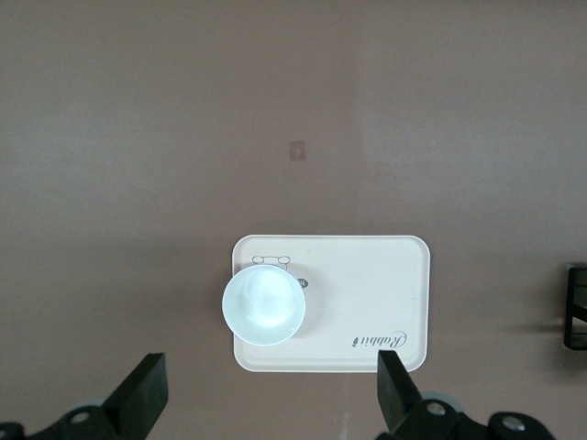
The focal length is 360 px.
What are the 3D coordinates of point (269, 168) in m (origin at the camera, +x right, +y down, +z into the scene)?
(-0.042, -0.086, 0.549)

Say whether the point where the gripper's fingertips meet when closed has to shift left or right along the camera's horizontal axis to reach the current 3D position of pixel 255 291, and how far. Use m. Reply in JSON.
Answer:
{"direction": "left", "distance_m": 0.052}

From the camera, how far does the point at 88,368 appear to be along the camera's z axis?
0.577 m

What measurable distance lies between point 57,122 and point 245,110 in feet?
0.964

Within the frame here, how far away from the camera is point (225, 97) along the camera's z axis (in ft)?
1.776

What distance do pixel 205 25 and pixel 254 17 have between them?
74 mm

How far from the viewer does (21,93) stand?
54.4 cm

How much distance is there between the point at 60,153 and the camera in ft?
1.807

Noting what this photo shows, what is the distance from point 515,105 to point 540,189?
13.5 centimetres

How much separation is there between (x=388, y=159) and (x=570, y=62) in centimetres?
30.7

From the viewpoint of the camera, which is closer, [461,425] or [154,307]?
[461,425]

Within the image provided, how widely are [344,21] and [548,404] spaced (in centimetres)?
68.8

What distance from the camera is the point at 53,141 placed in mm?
549

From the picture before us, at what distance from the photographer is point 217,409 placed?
0.580 m

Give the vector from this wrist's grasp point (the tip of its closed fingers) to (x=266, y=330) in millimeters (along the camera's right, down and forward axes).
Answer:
(-35, 99, 375)

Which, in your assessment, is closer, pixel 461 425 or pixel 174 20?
pixel 461 425

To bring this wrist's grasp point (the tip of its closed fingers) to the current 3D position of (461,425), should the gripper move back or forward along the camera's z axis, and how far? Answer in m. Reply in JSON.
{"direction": "back", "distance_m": 0.065}

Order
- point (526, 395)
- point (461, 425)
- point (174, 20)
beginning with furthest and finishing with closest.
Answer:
point (526, 395) → point (174, 20) → point (461, 425)

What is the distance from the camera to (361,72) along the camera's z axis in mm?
536

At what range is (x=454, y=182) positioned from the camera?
548 millimetres

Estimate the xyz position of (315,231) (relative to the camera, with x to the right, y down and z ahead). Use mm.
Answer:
(29, 12, 556)

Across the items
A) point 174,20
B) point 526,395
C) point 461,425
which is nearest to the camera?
point 461,425

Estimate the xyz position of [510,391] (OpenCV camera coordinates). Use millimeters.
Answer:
(348, 273, 572)

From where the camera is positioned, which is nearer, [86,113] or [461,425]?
[461,425]

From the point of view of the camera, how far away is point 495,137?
541 mm

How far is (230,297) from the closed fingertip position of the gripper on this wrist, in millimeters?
373

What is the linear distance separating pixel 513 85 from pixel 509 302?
0.337m
